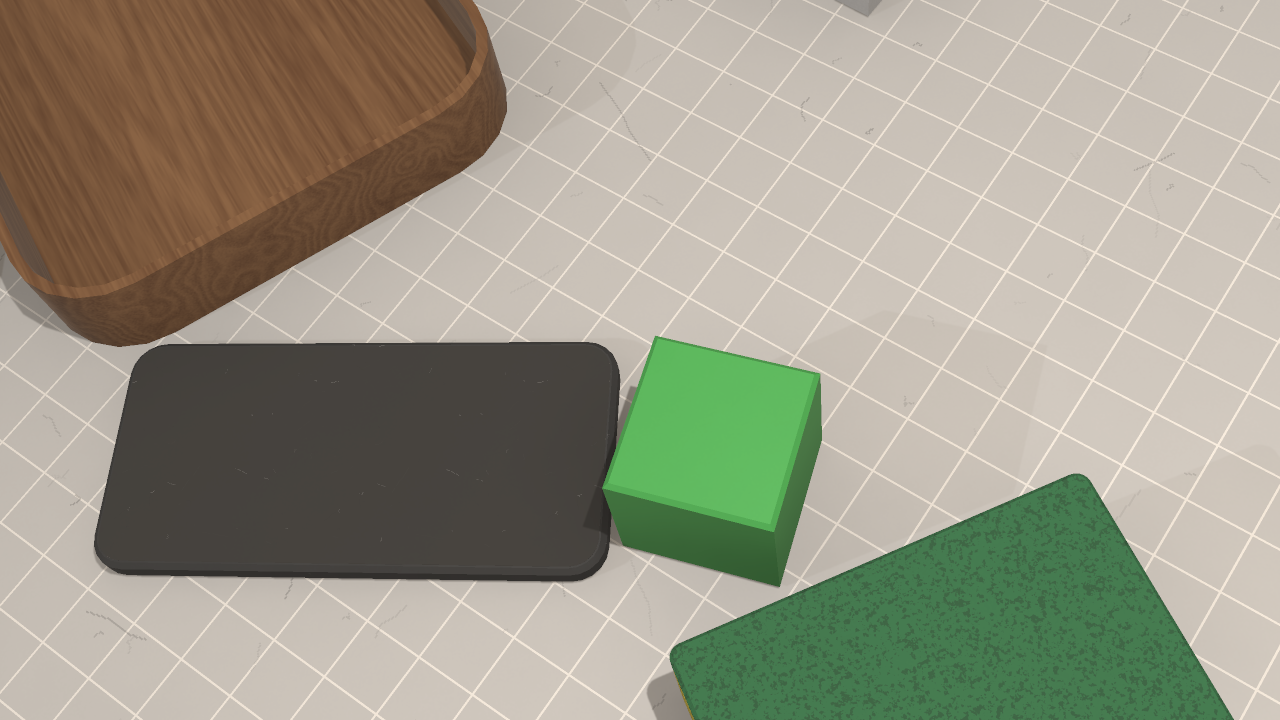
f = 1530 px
What's the camera's distance to the phone at column 364, row 461?
1: 128 millimeters
2: 235 millimeters
3: 70 millimeters
4: 432 millimeters
-> 4
Tell me the distance from the viewpoint to the surface at column 200, row 466.
1: 437 millimeters
2: 903 millimeters
-> 1
Depth estimate for the cube at column 716, row 459, please.
1: 604 millimeters
2: 240 millimeters
3: 151 millimeters
4: 381 millimeters
-> 4
Now determine: the surface at column 1163, row 224 or the surface at column 867, row 573, which is farther from the camera?
1: the surface at column 867, row 573
2: the surface at column 1163, row 224
-> 2
Depth of the surface at column 695, row 62 from the viewer?
1: 698 millimeters
2: 492 millimeters
3: 346 millimeters
-> 2
